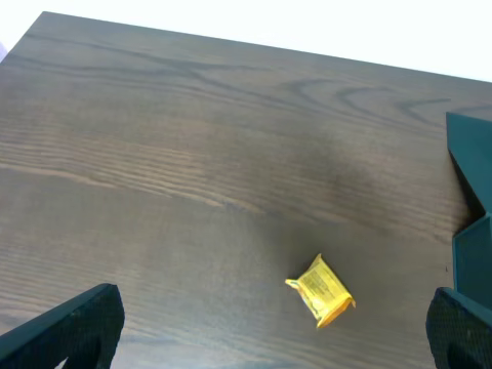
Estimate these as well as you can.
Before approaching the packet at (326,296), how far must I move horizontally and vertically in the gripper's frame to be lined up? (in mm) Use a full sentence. To center the packet at (326,296) on the tool axis, the gripper moves 64 millimetres right and 223 millimetres down.
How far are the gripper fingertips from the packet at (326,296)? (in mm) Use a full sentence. The distance from the fingertips to the packet at (326,296) is 325 millimetres.
